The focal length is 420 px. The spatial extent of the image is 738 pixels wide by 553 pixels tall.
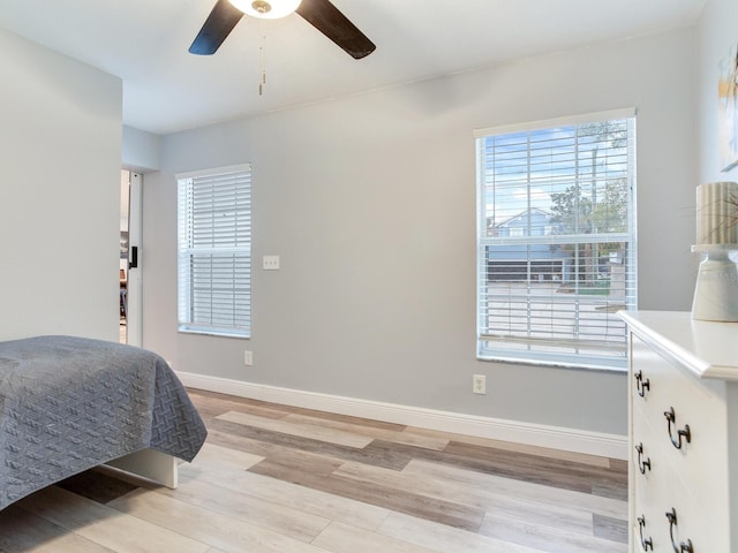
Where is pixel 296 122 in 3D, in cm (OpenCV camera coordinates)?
(-57, -122, 334)

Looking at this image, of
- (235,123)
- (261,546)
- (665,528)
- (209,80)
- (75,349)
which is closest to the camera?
(665,528)

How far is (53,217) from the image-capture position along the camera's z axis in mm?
2545

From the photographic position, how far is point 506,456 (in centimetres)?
244

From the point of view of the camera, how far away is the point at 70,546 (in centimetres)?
161

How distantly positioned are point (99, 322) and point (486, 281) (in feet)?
8.39

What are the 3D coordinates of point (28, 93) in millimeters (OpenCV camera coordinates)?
(-1966, -1054, 2434)

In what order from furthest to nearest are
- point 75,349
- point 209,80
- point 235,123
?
point 235,123
point 209,80
point 75,349

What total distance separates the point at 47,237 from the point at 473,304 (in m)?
2.63

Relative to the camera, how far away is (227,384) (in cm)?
367

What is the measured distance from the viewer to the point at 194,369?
3.87 m

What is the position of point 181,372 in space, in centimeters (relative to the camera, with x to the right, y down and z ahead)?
(-174, 90, 392)

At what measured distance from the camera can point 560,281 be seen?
8.34 feet

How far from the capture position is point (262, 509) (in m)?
1.87

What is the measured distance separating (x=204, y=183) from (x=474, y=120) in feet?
8.04

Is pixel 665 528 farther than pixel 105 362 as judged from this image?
No

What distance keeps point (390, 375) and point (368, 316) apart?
45cm

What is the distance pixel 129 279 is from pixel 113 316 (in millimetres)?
1357

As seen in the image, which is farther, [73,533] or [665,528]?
[73,533]

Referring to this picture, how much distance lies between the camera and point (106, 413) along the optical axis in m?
1.75

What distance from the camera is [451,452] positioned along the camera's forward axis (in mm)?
2496

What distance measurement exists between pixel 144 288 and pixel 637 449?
412cm
